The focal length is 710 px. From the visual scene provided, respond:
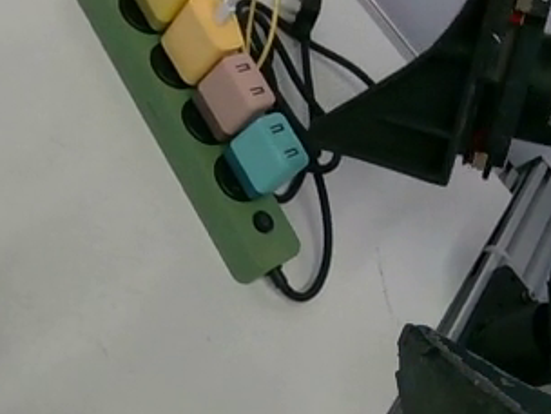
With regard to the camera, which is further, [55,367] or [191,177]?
[191,177]

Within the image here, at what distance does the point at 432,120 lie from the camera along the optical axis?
36.3 cm

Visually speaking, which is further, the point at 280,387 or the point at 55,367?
the point at 280,387

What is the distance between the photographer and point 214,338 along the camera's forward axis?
1.512ft

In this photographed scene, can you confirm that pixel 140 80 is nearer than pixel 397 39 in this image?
Yes

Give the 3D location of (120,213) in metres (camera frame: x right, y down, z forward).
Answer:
(-0.101, 0.004, 0.458)

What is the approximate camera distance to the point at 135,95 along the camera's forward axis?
19.69 inches

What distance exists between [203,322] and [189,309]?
13 millimetres

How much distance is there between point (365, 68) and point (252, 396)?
358mm

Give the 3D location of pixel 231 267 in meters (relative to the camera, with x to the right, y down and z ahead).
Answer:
(-0.031, 0.042, 0.487)

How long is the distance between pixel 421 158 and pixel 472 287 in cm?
30.7

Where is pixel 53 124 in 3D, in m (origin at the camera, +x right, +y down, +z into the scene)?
(-0.145, -0.053, 0.456)

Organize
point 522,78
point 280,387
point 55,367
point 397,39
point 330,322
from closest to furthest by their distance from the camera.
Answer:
point 522,78 < point 55,367 < point 280,387 < point 330,322 < point 397,39

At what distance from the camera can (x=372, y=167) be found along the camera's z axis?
0.634 metres

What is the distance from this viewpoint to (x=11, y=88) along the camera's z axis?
448 millimetres

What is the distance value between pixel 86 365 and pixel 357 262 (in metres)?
0.251

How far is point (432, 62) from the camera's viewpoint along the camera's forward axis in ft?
1.155

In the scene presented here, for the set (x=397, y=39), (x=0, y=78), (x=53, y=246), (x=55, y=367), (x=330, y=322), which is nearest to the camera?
(x=55, y=367)

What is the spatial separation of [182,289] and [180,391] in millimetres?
67

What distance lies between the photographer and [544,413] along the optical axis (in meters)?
0.097

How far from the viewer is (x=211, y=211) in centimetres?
48.3

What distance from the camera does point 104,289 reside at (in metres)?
0.428

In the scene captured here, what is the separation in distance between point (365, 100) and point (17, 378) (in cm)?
23.7
